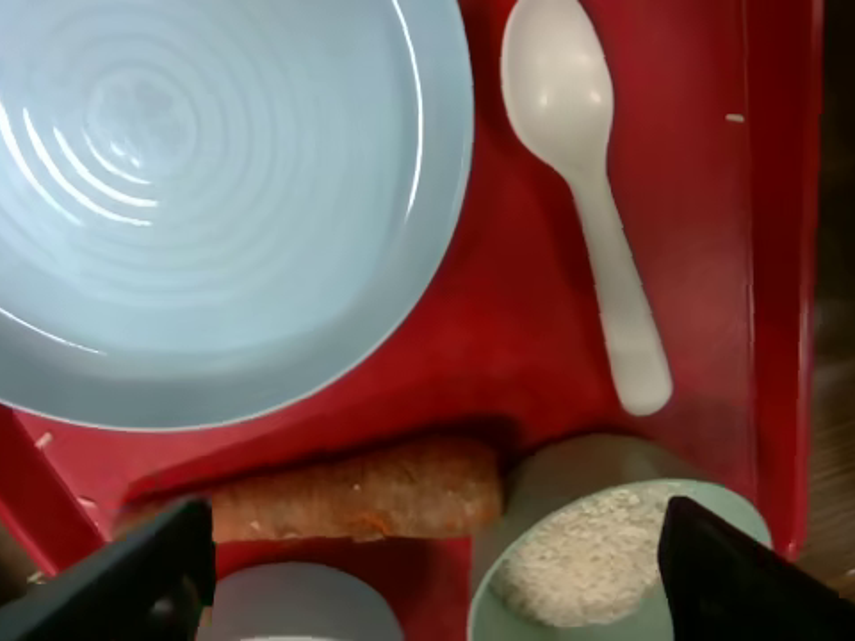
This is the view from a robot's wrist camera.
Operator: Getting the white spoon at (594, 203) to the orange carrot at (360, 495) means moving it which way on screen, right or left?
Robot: Left.
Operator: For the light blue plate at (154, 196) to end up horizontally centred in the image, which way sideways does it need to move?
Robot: Right.
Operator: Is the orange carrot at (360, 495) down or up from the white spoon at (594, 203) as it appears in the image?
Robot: Down.
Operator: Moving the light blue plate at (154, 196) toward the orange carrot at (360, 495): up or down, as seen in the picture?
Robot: Down.
